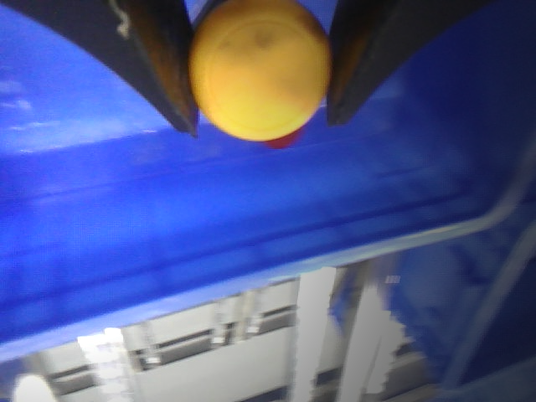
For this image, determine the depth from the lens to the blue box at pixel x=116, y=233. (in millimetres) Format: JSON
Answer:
{"estimate_mm": 324}
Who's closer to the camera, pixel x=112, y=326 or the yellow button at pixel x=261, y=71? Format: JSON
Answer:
{"estimate": "yellow button at pixel x=261, y=71"}
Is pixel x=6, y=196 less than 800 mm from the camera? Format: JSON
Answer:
{"estimate": true}
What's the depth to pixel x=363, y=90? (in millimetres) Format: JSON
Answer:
{"estimate_mm": 92}
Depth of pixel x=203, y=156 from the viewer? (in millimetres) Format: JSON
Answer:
{"estimate_mm": 399}
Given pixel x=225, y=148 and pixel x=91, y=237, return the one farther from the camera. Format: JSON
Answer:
{"estimate": "pixel x=225, y=148"}
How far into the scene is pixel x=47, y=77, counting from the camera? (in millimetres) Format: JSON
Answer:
{"estimate_mm": 319}
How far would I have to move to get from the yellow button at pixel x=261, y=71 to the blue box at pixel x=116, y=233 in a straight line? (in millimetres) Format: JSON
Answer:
{"estimate_mm": 255}
